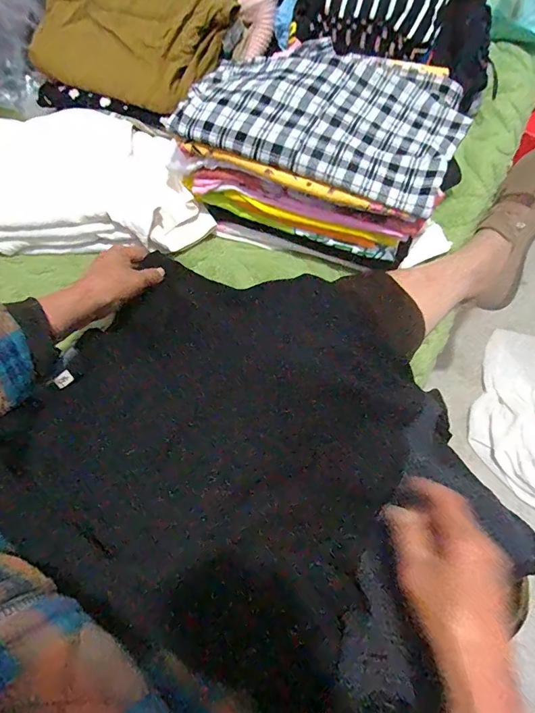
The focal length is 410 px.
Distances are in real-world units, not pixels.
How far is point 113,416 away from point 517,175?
2.031ft

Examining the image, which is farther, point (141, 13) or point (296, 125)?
point (141, 13)

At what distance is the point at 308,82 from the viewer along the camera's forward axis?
17.87 inches

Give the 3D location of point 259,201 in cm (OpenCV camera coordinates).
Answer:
(-0.9, -18.7, 49.7)

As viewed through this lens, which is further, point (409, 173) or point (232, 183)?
point (232, 183)

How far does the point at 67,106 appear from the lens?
1.933 feet

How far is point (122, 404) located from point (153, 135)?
0.391 m

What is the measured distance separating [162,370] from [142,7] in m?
0.490

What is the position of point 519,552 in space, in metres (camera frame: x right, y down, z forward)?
(0.262, 0.203, 0.426)

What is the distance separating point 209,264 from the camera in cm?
55.7

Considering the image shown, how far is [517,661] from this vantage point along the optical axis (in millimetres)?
751

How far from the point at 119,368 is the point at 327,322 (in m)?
0.244

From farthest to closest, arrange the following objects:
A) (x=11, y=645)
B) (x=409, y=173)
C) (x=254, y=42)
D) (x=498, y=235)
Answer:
(x=254, y=42) > (x=498, y=235) > (x=409, y=173) > (x=11, y=645)

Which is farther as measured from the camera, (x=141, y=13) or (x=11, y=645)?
(x=141, y=13)

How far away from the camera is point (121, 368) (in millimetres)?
445

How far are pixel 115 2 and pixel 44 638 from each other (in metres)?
0.697

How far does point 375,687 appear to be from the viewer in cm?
28.7

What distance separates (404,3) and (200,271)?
1.260ft

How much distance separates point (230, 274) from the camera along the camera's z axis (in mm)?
551

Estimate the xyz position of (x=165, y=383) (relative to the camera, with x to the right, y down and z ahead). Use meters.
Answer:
(-0.114, 0.031, 0.460)

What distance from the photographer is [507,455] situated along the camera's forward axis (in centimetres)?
83.3

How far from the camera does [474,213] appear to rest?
589mm

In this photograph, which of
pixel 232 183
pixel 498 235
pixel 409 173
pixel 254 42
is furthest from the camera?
pixel 254 42
